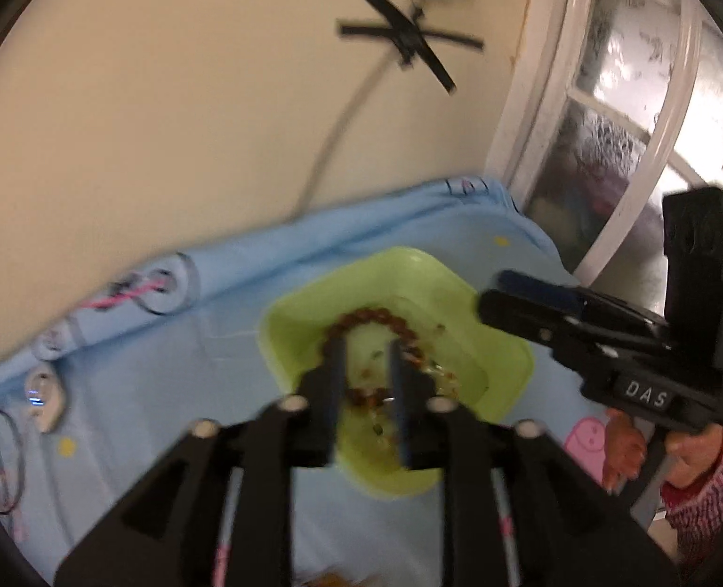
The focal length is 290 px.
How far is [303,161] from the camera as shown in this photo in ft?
0.89

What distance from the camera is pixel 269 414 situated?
7.1 centimetres

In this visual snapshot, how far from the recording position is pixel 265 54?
0.17m

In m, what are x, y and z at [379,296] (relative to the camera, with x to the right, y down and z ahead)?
(0.017, 0.003, 0.273)

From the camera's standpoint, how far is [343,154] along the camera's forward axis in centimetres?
29.2

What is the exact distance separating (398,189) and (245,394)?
1.036ft

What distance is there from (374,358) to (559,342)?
0.15 metres

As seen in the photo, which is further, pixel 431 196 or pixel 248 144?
pixel 431 196

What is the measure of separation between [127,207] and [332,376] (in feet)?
0.79

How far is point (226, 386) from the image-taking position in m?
0.21

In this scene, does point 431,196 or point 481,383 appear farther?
point 431,196

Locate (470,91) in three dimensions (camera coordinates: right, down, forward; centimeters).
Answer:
(15.2, -28.1, 31.3)

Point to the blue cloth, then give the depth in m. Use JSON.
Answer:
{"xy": [172, 360], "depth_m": 0.215}

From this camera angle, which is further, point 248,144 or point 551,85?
point 551,85

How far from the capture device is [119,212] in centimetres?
18.3

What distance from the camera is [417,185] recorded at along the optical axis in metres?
0.39

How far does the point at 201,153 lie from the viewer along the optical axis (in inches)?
7.92

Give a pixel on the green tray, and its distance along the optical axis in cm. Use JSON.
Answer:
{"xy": [460, 285], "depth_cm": 24.7}

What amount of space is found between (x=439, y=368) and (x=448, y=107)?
326mm
